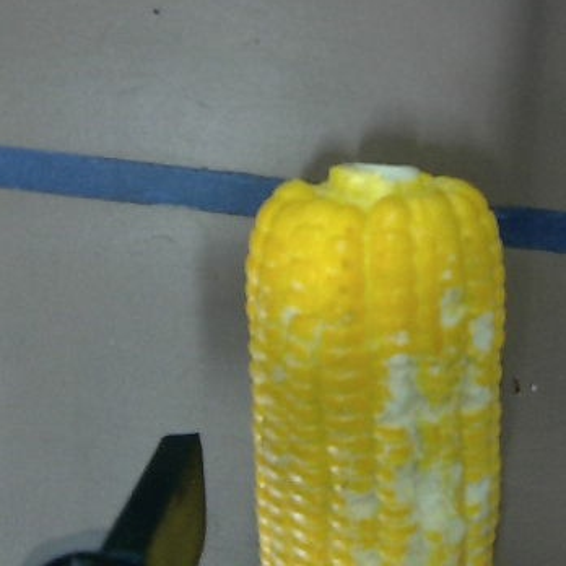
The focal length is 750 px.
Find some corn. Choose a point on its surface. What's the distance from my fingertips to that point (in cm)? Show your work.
Where the fingertips would meet: pixel (427, 449), depth ≈ 16.0 cm
Corn: pixel (376, 274), depth ≈ 12.8 cm
Forward = object depth − fingertip depth = 12.8 − 16.0 = -3.2 cm
Right of the fingertips ≈ -1.1 cm
Down from the fingertips ≈ -4.1 cm
Total distance = √(forward² + right² + down²) = √((-3.2)² + (-1.1)² + (-4.1)²) = 5.3 cm
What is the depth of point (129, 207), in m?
0.176
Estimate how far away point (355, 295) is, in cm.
12.8
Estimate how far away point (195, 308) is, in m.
0.180
